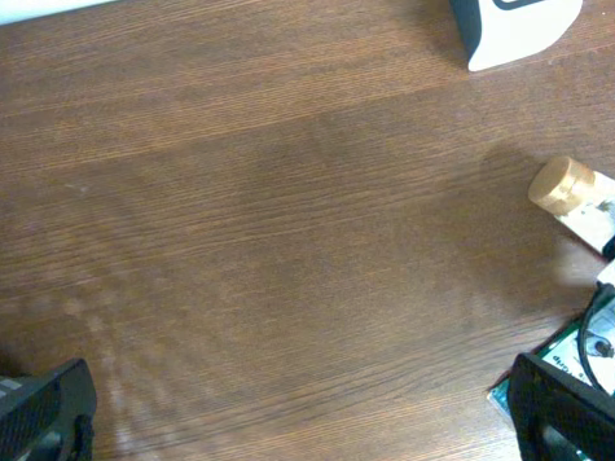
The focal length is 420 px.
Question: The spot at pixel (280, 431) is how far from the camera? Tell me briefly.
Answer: It's 37.9 cm away.

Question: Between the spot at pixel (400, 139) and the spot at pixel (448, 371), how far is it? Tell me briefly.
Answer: They're about 22.1 cm apart.

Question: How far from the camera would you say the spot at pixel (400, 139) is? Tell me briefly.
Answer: Maybe 40.0 cm.

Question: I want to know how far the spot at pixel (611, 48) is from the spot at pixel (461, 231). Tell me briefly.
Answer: Estimated: 23.9 cm.

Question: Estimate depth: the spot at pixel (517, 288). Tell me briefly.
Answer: Somewhere near 39.5 cm.

